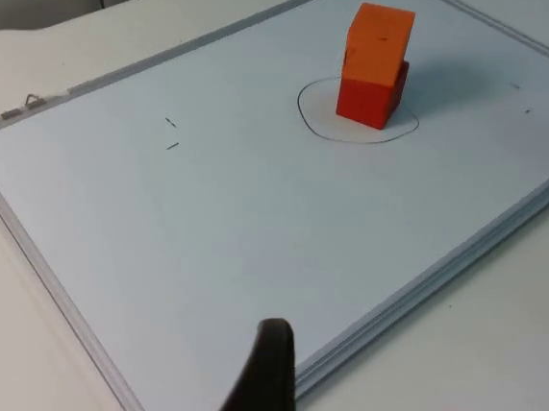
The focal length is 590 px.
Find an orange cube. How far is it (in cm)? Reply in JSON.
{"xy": [380, 41], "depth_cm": 51.4}
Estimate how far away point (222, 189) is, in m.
0.525
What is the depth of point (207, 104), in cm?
60.6
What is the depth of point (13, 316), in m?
0.443
